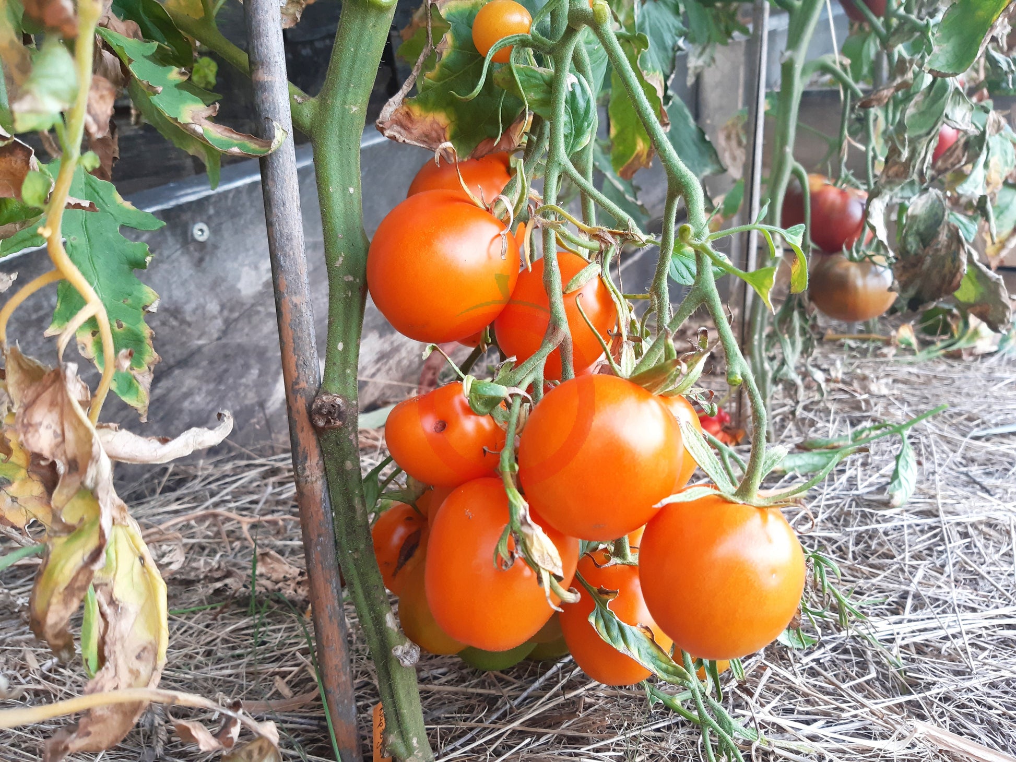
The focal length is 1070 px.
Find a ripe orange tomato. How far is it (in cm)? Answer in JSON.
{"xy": [475, 574], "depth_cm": 42.7}
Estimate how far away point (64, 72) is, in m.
0.317
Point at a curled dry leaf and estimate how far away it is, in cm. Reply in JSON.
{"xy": [161, 445], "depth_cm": 39.1}
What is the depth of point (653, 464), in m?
0.402
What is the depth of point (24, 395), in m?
0.366
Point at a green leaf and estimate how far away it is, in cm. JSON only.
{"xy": [182, 106], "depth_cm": 43.8}
